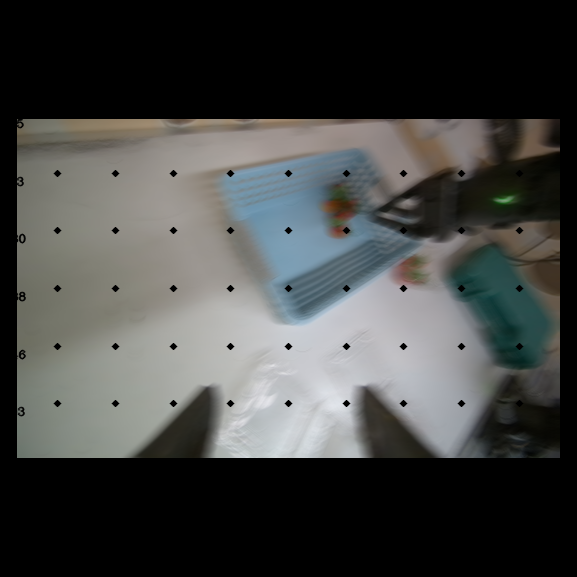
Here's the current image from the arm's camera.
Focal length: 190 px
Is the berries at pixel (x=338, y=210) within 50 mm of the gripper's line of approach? No.
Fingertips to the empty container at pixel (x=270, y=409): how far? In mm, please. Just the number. 201
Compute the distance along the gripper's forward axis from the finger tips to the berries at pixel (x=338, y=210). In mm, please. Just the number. 360
